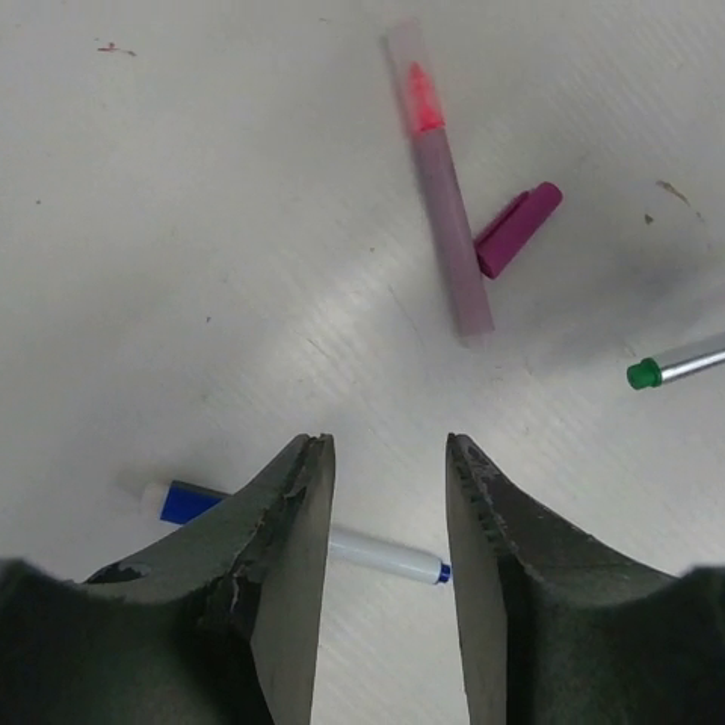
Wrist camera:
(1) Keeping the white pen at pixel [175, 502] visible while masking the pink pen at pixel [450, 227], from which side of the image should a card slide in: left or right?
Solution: Right
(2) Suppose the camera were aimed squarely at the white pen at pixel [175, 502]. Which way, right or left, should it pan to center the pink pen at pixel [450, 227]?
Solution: Right
